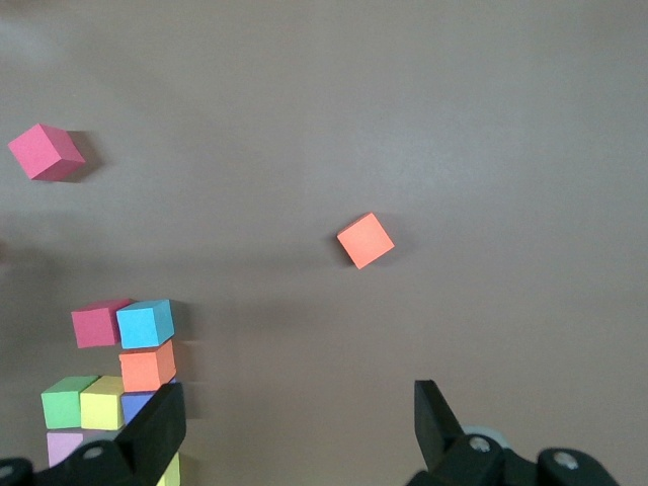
farther item, the point at (231, 269) vs the point at (424, 448) - The point at (231, 269).
the point at (333, 350) depth estimate - 65 cm.
the point at (178, 234) depth value - 64 cm.
the point at (95, 429) depth estimate - 63 cm.
